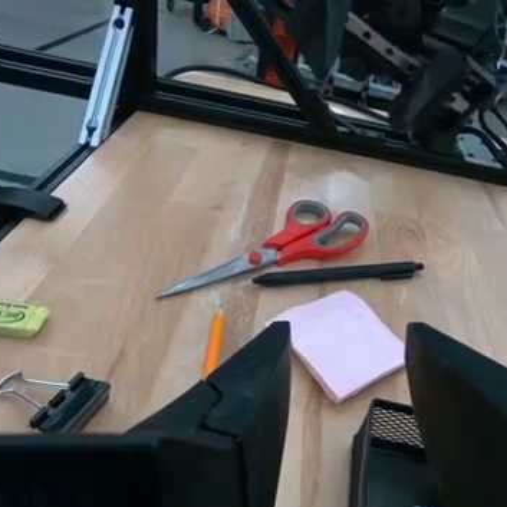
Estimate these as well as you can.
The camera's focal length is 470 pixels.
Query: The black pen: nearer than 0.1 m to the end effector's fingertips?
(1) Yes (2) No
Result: 2
